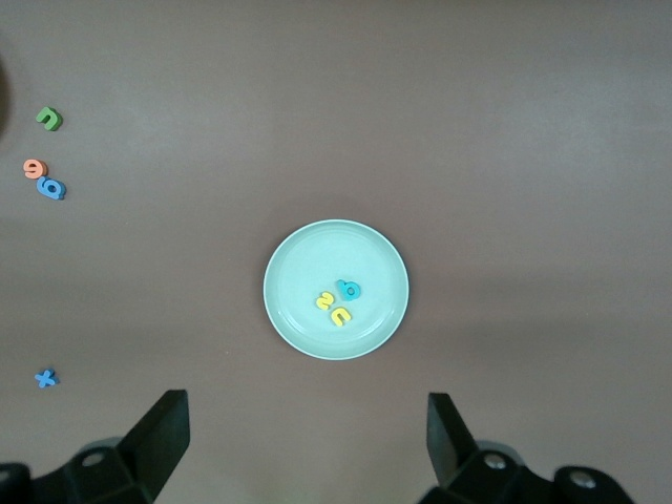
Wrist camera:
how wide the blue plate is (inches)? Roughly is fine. 8 in
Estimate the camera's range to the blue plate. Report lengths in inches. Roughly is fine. 23 in
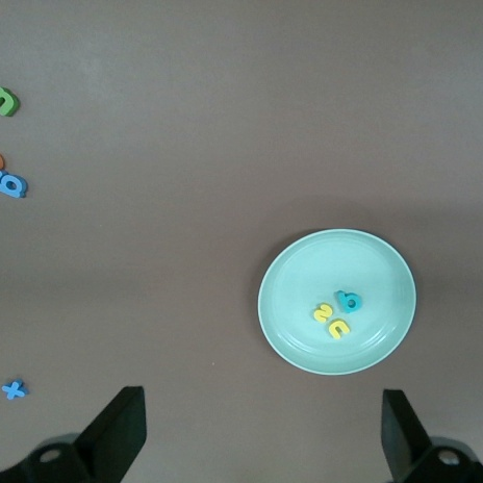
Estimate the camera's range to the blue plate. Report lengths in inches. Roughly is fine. 20 in
